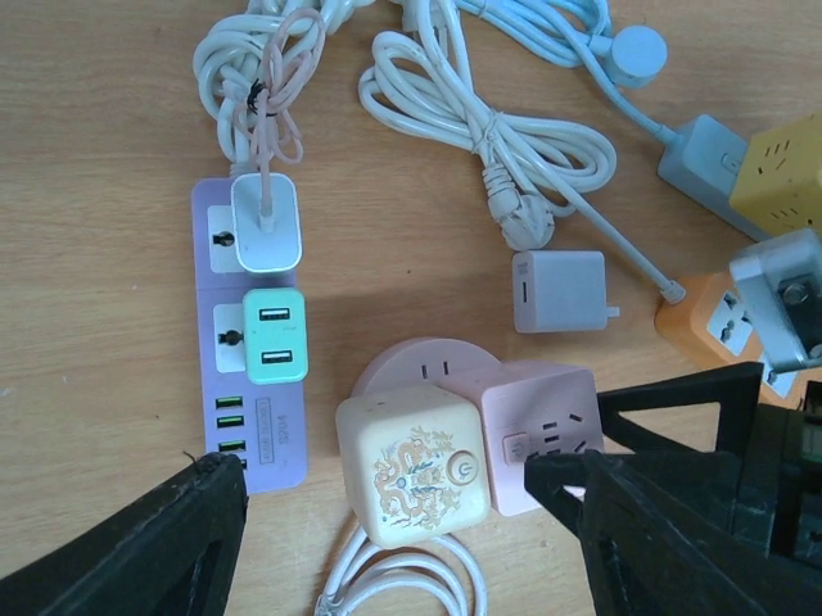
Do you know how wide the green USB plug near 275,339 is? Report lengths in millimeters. Around 25 millimeters across.
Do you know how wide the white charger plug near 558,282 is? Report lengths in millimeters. Around 56 millimeters across.
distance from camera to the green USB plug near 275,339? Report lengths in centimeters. Close to 21.1 centimeters.
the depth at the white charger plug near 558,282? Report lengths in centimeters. About 30.4 centimeters.
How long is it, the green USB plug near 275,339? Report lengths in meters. Somewhere around 0.039 meters.
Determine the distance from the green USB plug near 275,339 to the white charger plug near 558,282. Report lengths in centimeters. 17.6 centimeters
